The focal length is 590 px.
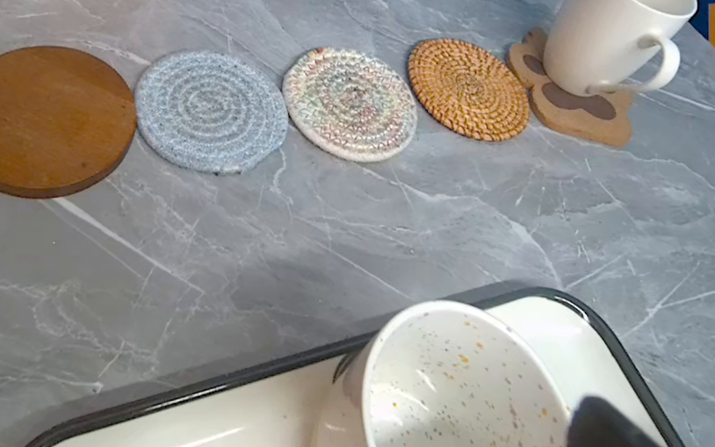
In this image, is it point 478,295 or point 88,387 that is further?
point 478,295

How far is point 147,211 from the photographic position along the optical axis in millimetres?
353

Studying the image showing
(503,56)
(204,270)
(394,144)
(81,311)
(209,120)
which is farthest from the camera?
(503,56)

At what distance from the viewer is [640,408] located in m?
0.389

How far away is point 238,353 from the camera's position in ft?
1.097

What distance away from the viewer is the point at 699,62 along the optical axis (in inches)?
25.55

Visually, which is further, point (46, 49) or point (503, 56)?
point (503, 56)

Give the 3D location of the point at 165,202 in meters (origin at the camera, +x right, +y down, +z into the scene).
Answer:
(-0.120, -0.012, 0.360)

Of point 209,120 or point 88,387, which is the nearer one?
point 88,387

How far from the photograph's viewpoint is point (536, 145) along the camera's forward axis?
0.499 m

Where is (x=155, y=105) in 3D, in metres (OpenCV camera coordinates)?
(-0.138, -0.074, 0.383)

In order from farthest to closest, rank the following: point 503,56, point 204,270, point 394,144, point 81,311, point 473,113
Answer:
1. point 503,56
2. point 473,113
3. point 394,144
4. point 204,270
5. point 81,311

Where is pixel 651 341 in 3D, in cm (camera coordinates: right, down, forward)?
(18.8, 6.6, 43.8)

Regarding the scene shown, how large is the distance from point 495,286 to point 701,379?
139 millimetres

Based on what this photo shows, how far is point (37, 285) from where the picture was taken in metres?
0.310

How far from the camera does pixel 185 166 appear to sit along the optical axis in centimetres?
37.2

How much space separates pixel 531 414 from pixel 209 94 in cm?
26.5

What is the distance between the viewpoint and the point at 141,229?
346mm

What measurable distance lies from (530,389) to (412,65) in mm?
281

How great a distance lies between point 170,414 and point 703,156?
0.494m

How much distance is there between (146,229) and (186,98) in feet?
0.319

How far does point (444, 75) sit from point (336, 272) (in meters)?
0.204

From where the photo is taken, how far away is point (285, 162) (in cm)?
40.6
